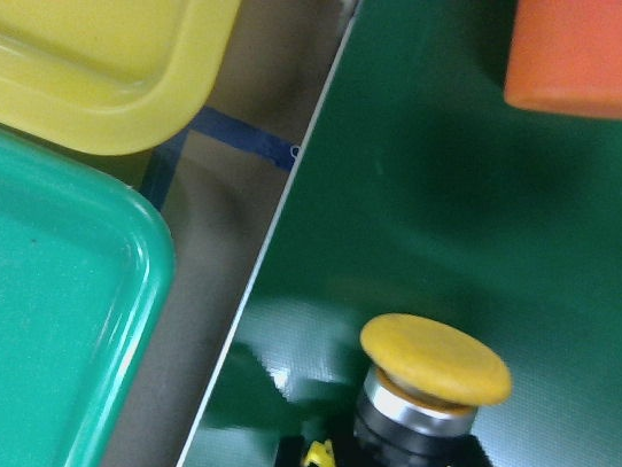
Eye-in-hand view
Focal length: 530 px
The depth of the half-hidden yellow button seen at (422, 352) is 13.0cm.
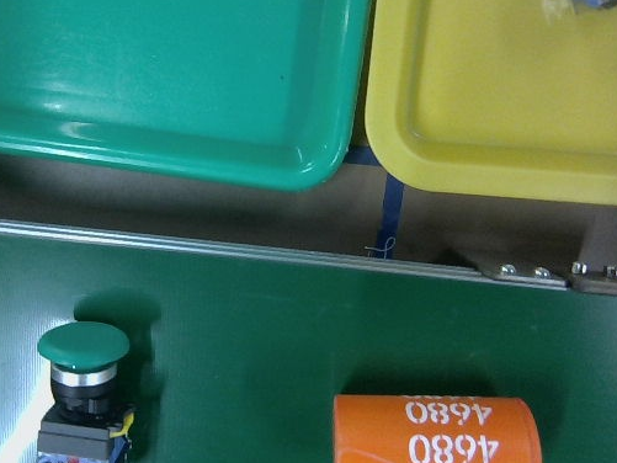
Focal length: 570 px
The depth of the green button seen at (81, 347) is 24.3cm.
